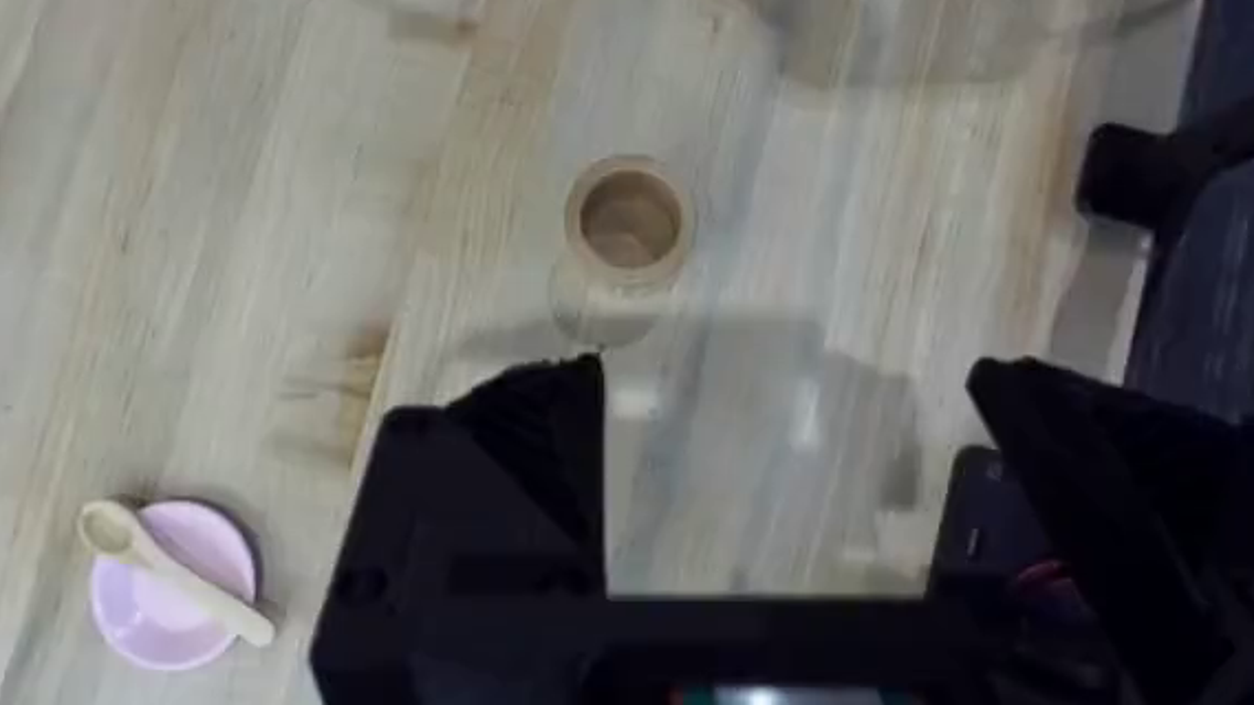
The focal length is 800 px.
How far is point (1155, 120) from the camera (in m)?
0.41
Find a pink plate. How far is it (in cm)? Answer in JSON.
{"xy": [159, 631], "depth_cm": 38.5}
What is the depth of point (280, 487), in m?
0.40
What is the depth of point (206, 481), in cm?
39.7
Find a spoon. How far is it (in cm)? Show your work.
Position in the image: (115, 536)
Opposite edges: (81, 510), (272, 637)
Size in the image = sqrt((272 - 81)^2 + (637 - 510)^2) = 229 px
True size: about 11.0 cm
Distance = focal length * true size / size in the image = 800 * 11.0 / 229 = 38.4 cm
